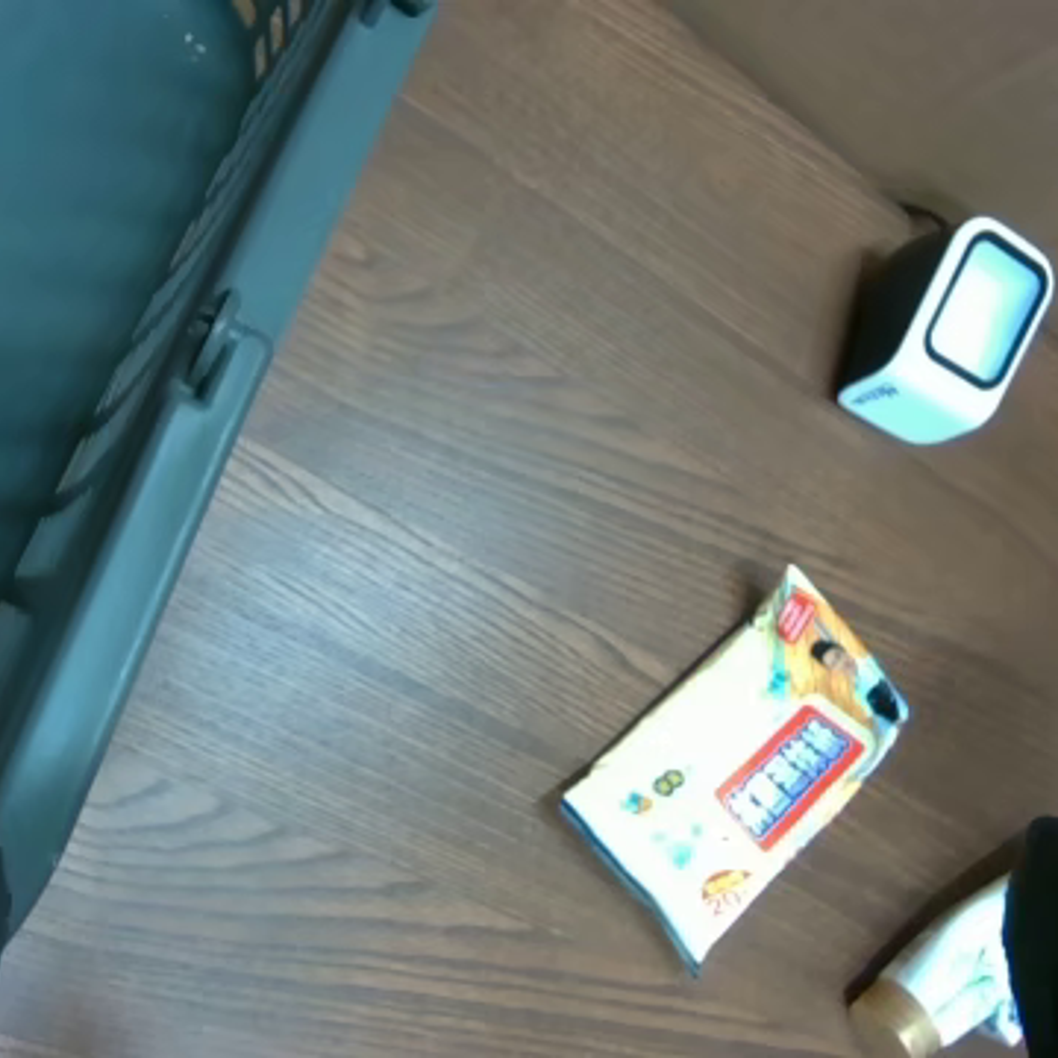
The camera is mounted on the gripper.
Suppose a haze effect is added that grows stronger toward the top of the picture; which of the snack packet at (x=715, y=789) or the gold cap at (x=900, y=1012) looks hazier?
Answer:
The snack packet.
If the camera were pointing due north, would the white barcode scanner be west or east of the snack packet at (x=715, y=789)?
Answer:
East.
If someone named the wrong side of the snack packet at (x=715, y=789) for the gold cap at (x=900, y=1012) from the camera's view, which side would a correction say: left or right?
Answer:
Right.
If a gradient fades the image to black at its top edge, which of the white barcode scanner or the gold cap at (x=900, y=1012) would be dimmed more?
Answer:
The white barcode scanner.
